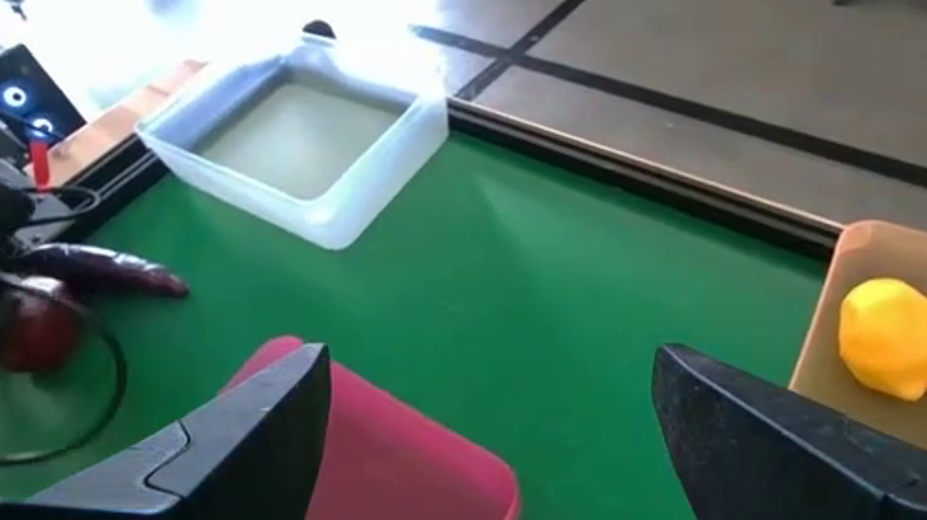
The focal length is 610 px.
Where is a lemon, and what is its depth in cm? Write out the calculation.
Position in the image: (890, 321)
Edge pixels: (892, 280), (892, 396)
Size in the image = 396 - 280 = 116 px
True size ≈ 6.5 cm
Depth = focal length × true size / size in the image = 610 × 6.5 / 116 = 34.2 cm
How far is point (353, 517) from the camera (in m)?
0.371
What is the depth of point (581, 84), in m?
2.116
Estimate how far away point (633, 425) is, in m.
0.378
